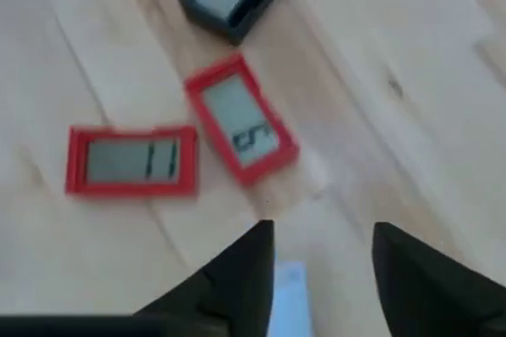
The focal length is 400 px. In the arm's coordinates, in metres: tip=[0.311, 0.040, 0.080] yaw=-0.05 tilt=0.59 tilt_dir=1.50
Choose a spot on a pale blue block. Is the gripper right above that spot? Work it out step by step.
Pale blue block: at (288, 302)
Where the gripper would land: (307, 250)
Error right in the picture ≈ -0.010 m
Error up in the picture ≈ -0.024 m
Picture right, in the arm's axes = (cos(yaw), sin(yaw)) = (cos(-0.05), sin(-0.05)) = (0.999, -0.050)
Picture up, in the arm's axes = (-sin(yaw), cos(yaw)) = (0.050, 0.999)
Move = error right · picture right + error up · picture up = -0.010 · (0.999, -0.050) + (-0.024) · (0.050, 0.999) = (-0.011, -0.023) m
Goal = tip + move = (0.311, 0.040) + (-0.011, -0.023) = (0.300, 0.017) m
Distance to move = √((-0.011)² + (-0.023)²) = 0.025 m
Lined up (within 0.02 m)? 0.025 ≥ 0.02, so no
